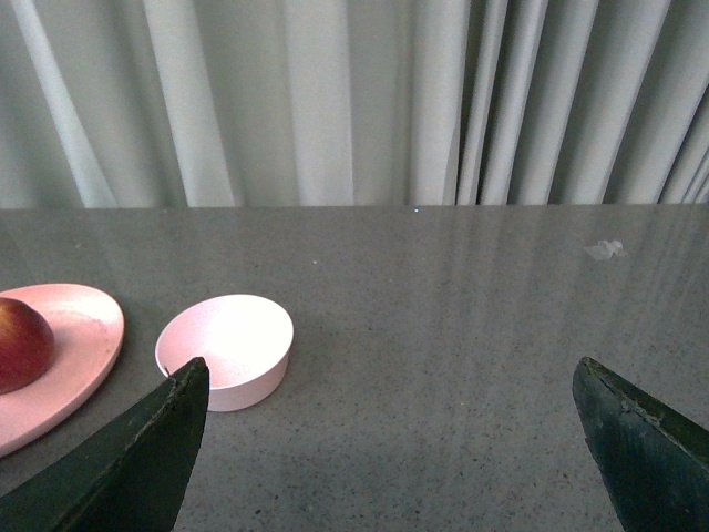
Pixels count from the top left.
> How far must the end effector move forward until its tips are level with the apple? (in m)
About 0.227 m
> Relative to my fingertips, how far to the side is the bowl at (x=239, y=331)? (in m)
Left by 0.124 m
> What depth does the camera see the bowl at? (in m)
About 0.440 m
